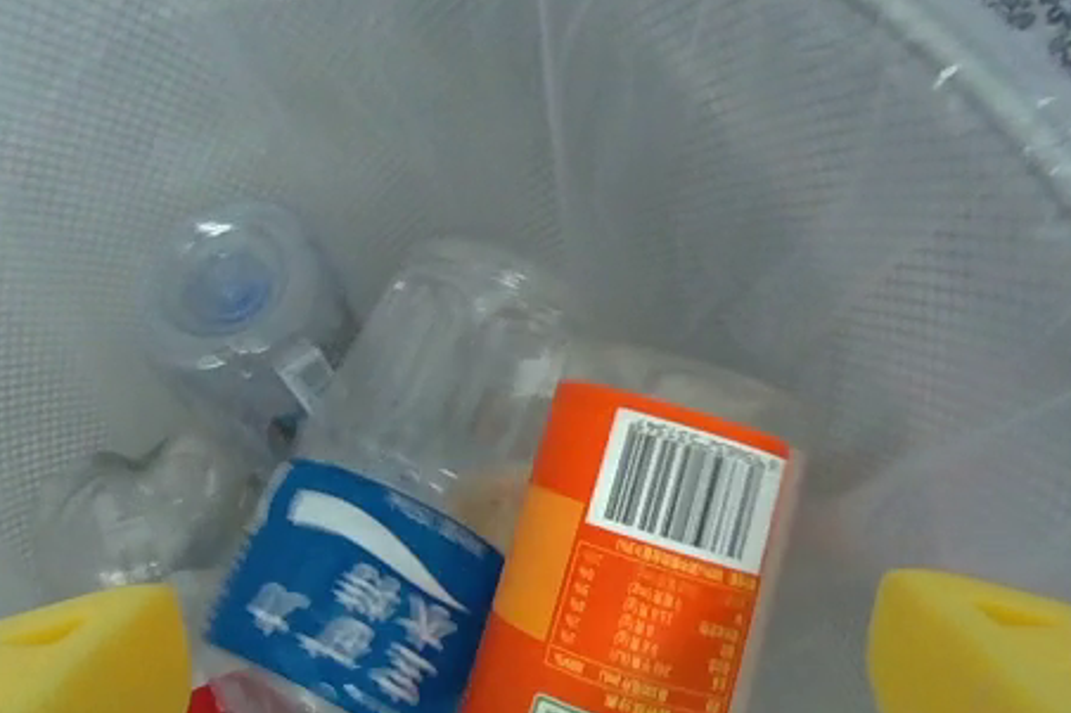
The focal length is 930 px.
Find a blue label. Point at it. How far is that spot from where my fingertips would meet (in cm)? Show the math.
Where the fingertips would meet: pixel (527, 621), depth: about 9.3 cm
Blue label: pixel (358, 591), depth: about 21.1 cm
Forward = object depth - fingertip depth = 21.1 - 9.3 = 11.8 cm
Right of the fingertips: about -3.7 cm
Down from the fingertips: about 3.8 cm
Straight-line distance = sqrt(forward^2 + right^2 + down^2) = sqrt(11.8^2 + (-3.7)^2 + 3.8^2) = 12.9 cm
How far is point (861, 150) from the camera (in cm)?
16.5
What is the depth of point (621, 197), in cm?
22.1
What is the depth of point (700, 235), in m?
0.21
